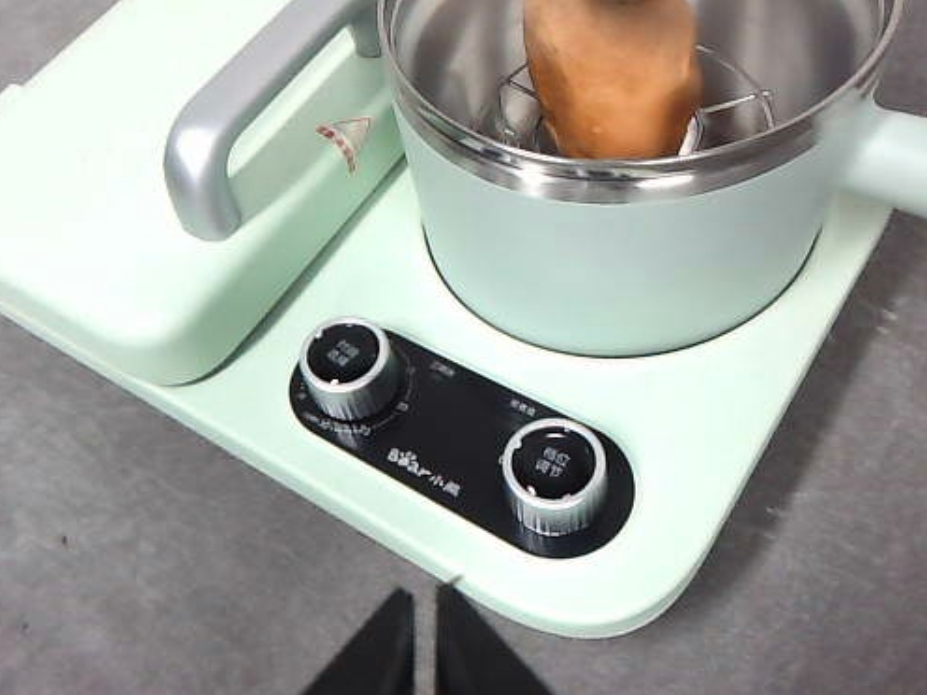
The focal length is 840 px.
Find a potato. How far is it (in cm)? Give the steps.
Position in the image: (612, 79)
Endpoints: (527, 64), (698, 64)
Apparent size = 698 - 527 = 171 px
True size ≈ 5.6 cm
Distance = focal length × true size / apparent size = 840 × 5.6 / 171 = 27.5 cm
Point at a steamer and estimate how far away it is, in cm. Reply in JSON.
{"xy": [630, 230], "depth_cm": 24.5}
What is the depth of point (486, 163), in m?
0.244
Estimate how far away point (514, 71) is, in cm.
32.4
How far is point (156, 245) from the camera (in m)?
0.319
